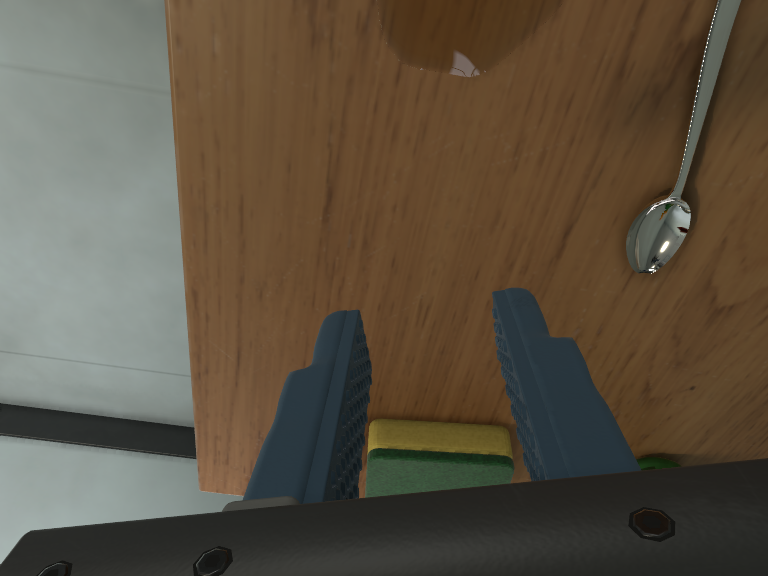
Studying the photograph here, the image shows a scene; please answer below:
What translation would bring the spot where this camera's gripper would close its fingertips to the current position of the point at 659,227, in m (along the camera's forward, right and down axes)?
(0.130, 0.124, -0.042)

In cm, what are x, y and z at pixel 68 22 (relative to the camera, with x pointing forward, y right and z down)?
(103.2, -55.0, -46.3)

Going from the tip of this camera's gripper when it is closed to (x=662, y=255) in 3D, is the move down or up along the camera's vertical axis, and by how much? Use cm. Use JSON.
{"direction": "up", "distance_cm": 2.8}

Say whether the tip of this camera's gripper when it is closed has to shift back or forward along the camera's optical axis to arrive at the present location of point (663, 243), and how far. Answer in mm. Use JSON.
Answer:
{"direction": "forward", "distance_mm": 133}

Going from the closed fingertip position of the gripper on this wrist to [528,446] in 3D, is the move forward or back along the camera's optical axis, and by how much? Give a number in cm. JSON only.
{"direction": "back", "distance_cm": 5.3}

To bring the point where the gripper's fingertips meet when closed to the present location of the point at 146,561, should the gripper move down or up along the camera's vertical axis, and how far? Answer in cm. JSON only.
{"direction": "down", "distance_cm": 2.1}

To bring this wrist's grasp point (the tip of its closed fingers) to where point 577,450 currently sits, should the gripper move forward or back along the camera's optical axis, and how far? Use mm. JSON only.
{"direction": "back", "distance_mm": 68}

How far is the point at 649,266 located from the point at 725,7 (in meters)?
0.12

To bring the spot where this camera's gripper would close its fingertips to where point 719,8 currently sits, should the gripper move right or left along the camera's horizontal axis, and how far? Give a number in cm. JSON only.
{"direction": "right", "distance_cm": 11.7}

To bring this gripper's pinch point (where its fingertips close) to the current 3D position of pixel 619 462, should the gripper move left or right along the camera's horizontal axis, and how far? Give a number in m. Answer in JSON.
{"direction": "right", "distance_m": 0.024}

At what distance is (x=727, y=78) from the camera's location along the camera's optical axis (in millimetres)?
247

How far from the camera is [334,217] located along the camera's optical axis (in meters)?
0.30

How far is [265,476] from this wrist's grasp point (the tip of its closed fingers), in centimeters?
7.2

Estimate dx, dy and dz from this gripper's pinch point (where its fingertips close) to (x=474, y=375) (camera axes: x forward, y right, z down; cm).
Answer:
(20.6, 4.4, 4.3)

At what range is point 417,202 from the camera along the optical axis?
291 mm

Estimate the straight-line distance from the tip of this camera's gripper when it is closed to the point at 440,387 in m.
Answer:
0.22

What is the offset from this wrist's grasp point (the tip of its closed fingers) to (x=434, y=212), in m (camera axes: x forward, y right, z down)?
(0.131, 0.012, -0.050)

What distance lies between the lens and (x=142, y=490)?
1.60 meters
